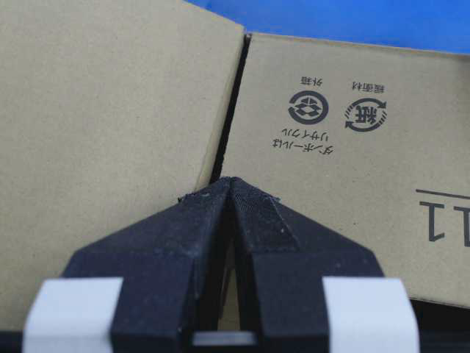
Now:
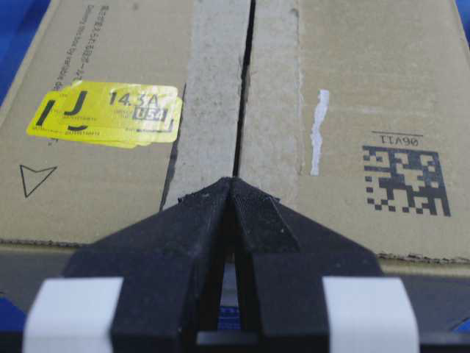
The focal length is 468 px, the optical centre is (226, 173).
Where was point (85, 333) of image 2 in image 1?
on the gripper
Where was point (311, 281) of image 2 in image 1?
on the gripper
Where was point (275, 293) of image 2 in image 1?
on the gripper
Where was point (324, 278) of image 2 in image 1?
on the gripper
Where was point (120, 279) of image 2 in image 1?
on the gripper
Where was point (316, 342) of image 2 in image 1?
on the gripper
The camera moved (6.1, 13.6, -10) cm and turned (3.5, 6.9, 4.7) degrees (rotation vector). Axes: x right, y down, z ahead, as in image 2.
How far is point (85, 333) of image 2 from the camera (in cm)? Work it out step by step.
Same point in image 1: it moves with the camera, so can't triangulate
Depth: about 6.4 cm
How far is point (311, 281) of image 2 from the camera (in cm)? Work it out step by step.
Same point in image 1: it moves with the camera, so can't triangulate
Depth: about 7.4 cm
